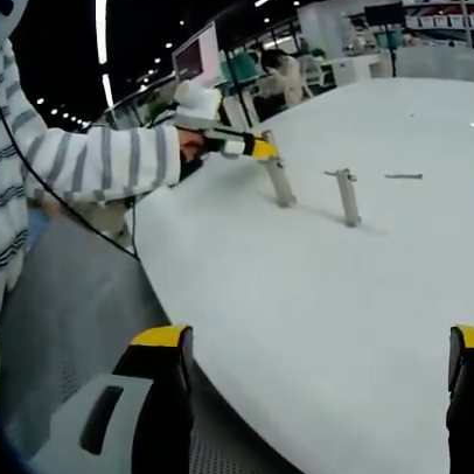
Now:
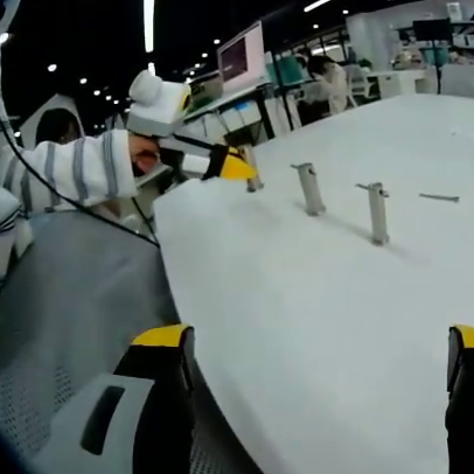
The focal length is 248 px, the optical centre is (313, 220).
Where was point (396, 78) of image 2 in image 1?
[350, 65]
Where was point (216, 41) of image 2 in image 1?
[168, 45]
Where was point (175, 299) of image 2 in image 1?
[163, 305]
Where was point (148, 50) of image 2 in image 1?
[102, 62]
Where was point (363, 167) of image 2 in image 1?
[328, 154]
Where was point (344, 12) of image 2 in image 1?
[296, 3]
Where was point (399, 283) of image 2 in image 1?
[378, 259]
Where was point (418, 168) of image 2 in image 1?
[381, 151]
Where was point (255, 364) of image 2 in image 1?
[254, 357]
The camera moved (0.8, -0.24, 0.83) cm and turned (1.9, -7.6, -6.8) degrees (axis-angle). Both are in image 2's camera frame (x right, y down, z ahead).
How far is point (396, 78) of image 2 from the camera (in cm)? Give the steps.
In image 1: (350, 65)
Lens distortion: too large to triangulate
Depth by eye ≈ 285.3 cm
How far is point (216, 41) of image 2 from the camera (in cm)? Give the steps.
In image 1: (168, 45)
Lens distortion: too large to triangulate
Depth by eye ≈ 390.3 cm
